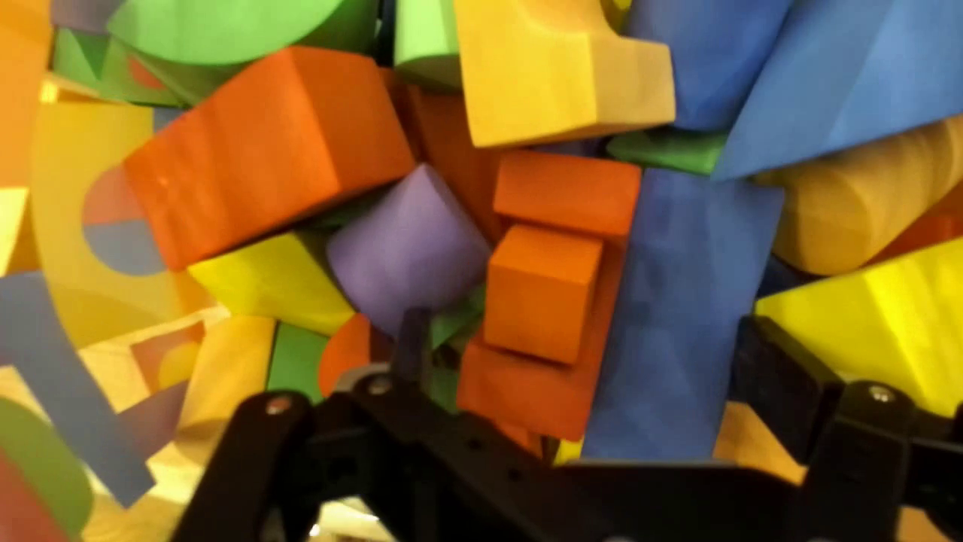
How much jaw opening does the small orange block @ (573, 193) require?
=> 1.8 cm
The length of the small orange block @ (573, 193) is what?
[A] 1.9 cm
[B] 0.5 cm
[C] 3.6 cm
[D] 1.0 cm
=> [C]
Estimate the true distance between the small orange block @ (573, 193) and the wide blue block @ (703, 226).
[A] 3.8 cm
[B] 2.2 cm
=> [A]
